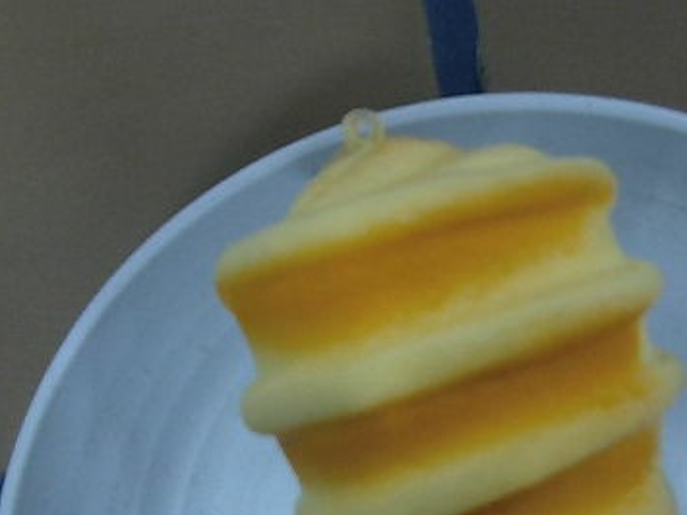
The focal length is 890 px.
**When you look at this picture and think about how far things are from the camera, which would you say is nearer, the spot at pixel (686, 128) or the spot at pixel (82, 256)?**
The spot at pixel (686, 128).

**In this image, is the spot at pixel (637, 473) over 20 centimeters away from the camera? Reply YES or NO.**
NO.

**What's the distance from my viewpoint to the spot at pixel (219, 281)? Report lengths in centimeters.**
12.1 centimeters.

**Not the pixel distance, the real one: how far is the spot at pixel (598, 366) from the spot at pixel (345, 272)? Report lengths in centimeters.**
3.5 centimeters.

